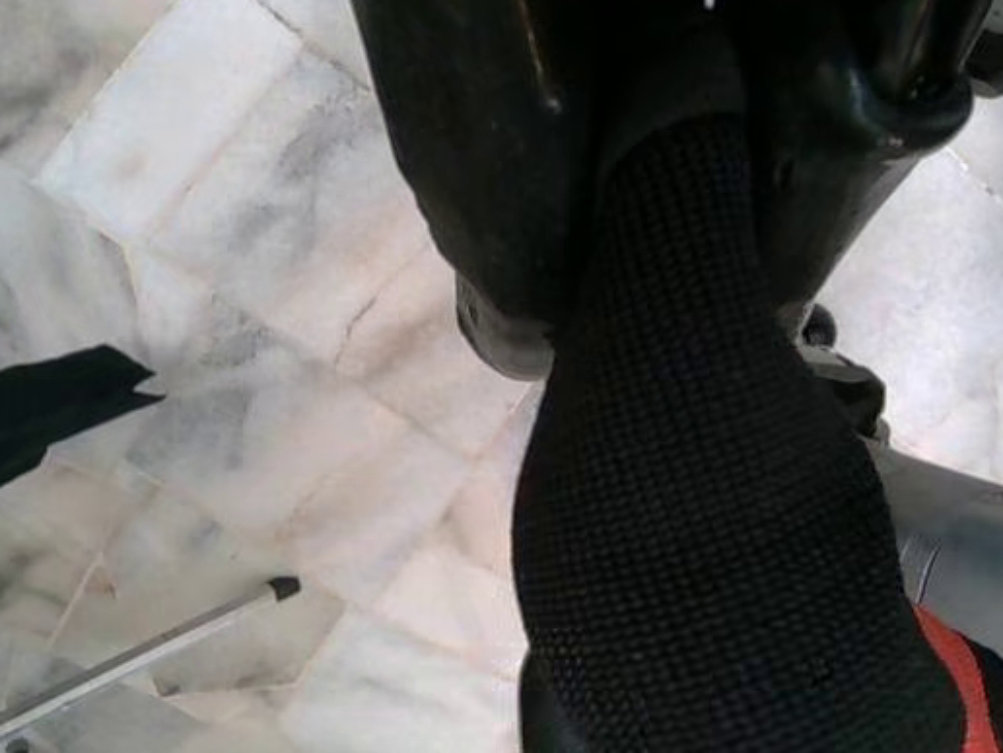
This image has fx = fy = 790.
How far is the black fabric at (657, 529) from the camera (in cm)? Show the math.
Actual size ≈ 2.8 cm
Edges: (517, 582), (863, 452)
Size in the image = √((863 − 517)² + (582 − 452)²) = 370 px
Distance = focal length × actual size / size in the image = 790 × 2.8 / 370 = 6.0 cm
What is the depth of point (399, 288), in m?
0.748
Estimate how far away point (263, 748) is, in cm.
85.7
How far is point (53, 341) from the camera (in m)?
0.743
